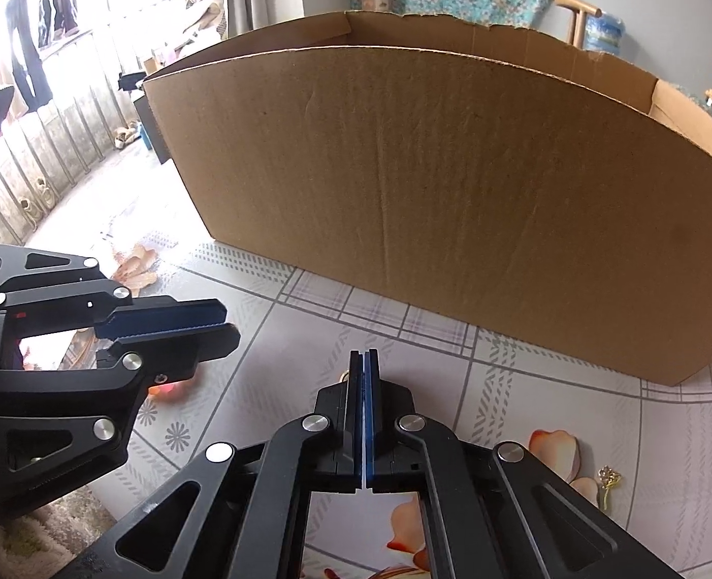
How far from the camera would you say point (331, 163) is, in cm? 10.5
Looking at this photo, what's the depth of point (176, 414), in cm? 13.6
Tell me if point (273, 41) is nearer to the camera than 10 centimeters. no
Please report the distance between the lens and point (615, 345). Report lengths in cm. 11.1
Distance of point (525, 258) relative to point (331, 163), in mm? 77
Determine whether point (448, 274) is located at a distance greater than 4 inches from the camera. yes
